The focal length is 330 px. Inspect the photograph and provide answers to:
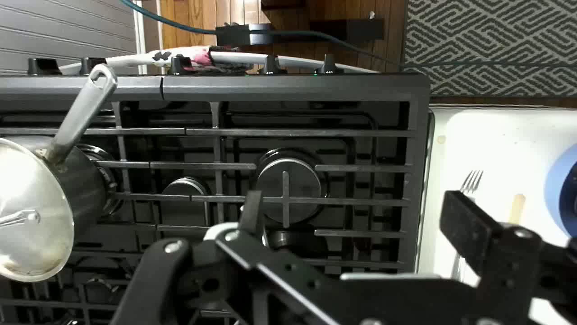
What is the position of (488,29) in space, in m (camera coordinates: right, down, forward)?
(0.789, -0.538, 1.320)

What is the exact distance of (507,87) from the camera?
137.2 centimetres

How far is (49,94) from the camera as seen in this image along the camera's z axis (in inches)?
20.06

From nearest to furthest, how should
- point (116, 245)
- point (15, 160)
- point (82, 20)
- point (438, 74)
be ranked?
point (15, 160) < point (116, 245) < point (82, 20) < point (438, 74)

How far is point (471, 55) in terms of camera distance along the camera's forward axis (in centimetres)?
135.2

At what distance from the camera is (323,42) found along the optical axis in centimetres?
138.1

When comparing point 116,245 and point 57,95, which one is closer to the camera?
point 57,95

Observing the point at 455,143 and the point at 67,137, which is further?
the point at 455,143

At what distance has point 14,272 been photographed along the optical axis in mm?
452

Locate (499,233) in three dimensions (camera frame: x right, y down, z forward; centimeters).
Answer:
(7.7, 2.6, 12.3)

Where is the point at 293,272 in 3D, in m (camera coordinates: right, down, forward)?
(0.001, 0.029, 0.090)

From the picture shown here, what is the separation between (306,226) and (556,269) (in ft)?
1.468

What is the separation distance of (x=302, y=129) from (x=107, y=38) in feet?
2.932

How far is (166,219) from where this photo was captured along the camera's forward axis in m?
0.560

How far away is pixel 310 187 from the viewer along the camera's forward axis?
20.78 inches

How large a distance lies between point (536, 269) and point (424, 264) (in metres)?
0.490

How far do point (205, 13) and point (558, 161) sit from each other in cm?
135.7

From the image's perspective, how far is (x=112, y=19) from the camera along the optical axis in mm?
1095

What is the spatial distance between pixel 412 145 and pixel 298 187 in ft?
0.596

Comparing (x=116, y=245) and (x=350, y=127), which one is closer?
(x=350, y=127)

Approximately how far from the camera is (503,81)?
53.89 inches

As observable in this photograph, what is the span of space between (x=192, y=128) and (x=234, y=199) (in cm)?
12.3

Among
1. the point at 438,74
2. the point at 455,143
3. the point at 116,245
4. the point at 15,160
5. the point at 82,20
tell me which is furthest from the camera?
the point at 438,74
